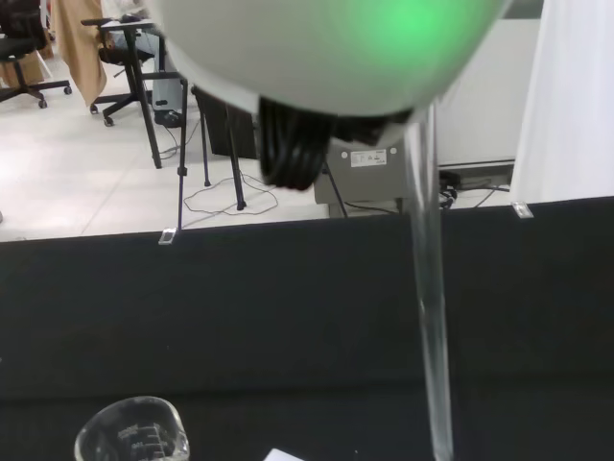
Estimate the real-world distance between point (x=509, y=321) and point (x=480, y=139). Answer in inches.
About 83.2 inches.
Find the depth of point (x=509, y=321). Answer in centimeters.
About 61.0 centimeters.
